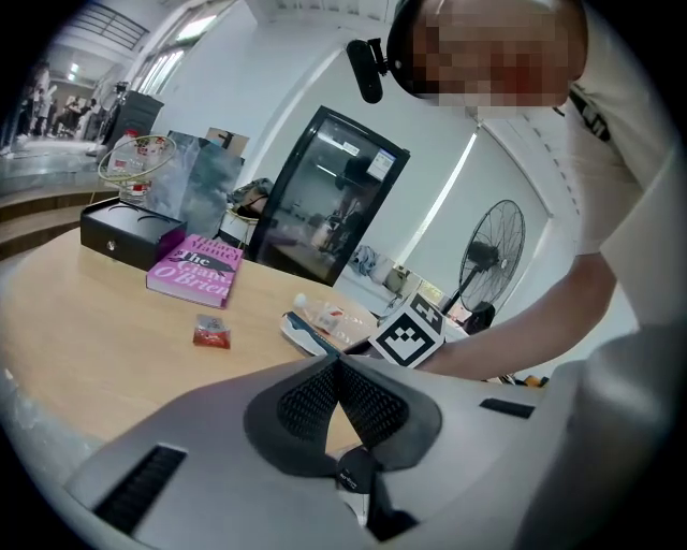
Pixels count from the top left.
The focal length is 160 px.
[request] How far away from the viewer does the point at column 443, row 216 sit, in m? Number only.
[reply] 1.42
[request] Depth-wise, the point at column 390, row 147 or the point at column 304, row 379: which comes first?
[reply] point at column 304, row 379
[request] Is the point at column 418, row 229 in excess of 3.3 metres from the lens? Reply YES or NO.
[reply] NO
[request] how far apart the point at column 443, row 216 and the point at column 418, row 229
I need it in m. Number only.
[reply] 0.31
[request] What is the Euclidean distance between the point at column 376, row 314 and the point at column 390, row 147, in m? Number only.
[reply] 1.39
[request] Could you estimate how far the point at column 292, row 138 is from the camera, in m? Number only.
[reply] 1.22
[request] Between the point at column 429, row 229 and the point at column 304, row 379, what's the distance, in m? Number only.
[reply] 1.75
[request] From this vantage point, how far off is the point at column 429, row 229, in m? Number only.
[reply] 1.47
